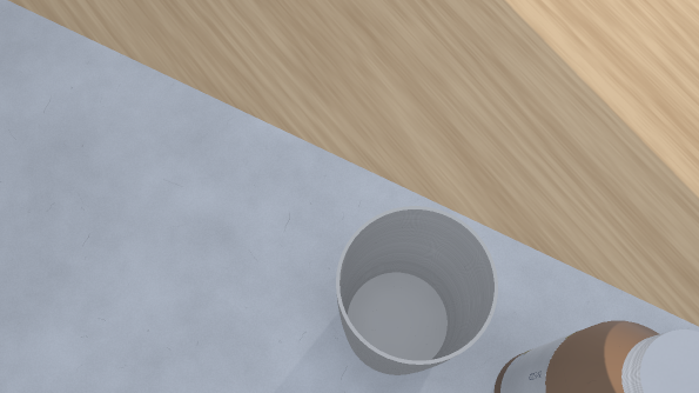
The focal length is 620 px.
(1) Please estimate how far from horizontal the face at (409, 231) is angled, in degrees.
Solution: around 89 deg
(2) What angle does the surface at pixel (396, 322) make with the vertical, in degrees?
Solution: around 90 deg
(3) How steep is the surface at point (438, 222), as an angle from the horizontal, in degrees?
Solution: around 89 deg
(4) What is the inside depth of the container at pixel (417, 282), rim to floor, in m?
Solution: around 0.096 metres
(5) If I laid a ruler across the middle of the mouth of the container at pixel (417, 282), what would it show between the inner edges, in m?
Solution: around 0.060 metres
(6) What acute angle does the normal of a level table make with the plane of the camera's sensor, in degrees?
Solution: around 70 deg
